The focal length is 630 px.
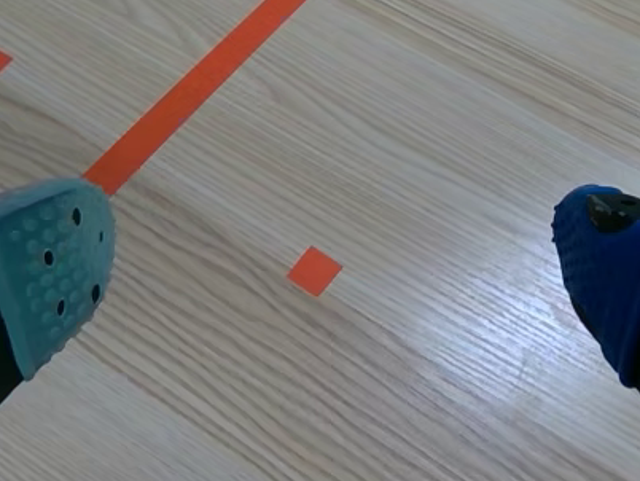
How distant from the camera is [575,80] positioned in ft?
1.17

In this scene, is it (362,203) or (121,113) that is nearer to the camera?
(362,203)

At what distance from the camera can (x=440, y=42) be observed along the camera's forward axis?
0.37 m

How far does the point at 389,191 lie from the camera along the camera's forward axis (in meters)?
0.33

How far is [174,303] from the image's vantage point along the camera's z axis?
0.30 m

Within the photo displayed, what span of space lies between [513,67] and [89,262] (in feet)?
1.01

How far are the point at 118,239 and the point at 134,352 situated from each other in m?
0.06

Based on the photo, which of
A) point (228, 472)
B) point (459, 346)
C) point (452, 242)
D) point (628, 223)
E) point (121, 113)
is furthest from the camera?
point (121, 113)

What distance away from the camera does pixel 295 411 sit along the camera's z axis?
0.28 metres

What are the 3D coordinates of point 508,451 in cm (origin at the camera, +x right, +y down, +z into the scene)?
(8.3, 9.3, 27.3)

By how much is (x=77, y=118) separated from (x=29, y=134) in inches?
0.97

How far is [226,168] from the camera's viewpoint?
331 mm

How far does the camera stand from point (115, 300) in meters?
0.30

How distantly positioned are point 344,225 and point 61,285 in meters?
0.22

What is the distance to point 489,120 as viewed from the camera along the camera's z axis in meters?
0.34

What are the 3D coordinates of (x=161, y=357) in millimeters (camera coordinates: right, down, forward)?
(-69, 51, 291)

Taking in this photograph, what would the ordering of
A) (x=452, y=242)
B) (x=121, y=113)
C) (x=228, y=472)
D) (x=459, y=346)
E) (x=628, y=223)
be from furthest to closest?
(x=121, y=113) → (x=452, y=242) → (x=459, y=346) → (x=228, y=472) → (x=628, y=223)

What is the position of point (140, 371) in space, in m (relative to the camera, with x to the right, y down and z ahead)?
(-0.078, 0.057, 0.288)

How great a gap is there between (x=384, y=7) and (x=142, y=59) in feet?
0.48

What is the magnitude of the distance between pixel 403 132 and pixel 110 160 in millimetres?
155

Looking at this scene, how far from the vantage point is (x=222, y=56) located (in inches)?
14.19

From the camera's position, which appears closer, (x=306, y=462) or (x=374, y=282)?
(x=306, y=462)

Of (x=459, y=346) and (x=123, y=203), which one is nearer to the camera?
(x=459, y=346)
